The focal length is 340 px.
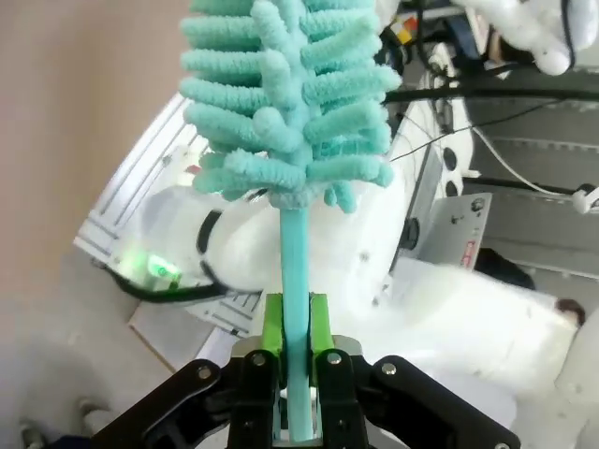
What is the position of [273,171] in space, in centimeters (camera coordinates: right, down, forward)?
(-0.8, -1.7, 9.8)

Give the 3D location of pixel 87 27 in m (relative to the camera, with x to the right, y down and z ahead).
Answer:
(-0.247, -0.235, 0.289)

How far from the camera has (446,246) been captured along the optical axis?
3.283ft

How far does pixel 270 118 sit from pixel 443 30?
268.5 cm

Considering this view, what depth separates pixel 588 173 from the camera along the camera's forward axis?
2136 mm

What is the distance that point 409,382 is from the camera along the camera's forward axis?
98 millimetres

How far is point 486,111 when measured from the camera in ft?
10.018

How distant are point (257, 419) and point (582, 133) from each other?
11.759 feet

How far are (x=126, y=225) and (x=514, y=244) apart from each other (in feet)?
8.886

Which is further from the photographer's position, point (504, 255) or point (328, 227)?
point (504, 255)

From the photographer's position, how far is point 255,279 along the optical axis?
39.6cm

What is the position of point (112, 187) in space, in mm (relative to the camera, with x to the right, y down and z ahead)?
(-301, -68, 488)

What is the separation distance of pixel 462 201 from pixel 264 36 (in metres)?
1.110

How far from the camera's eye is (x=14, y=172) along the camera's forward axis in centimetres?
26.6

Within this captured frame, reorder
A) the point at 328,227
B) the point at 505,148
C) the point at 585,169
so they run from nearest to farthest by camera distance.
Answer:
the point at 328,227 → the point at 585,169 → the point at 505,148

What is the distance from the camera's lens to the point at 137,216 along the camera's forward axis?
20.35 inches

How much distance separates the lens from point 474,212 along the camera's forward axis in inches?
38.56

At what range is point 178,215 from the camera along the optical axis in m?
0.518

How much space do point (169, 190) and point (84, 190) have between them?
0.717 ft

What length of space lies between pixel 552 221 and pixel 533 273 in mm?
491

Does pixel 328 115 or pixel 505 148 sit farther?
pixel 505 148

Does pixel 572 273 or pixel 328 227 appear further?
pixel 572 273

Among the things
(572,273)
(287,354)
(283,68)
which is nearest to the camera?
(283,68)
